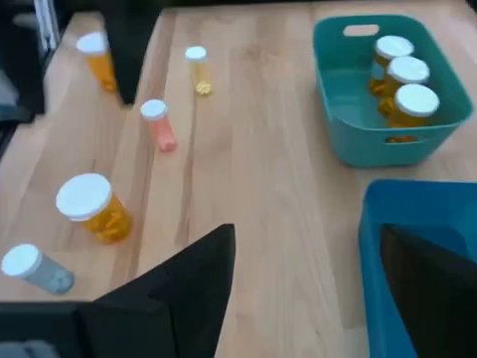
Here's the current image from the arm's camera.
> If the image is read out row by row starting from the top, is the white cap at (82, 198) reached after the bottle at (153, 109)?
Yes
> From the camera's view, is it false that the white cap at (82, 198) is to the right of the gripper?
Yes
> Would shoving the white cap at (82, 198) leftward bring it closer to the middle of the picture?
No
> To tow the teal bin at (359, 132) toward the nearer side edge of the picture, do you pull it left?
No
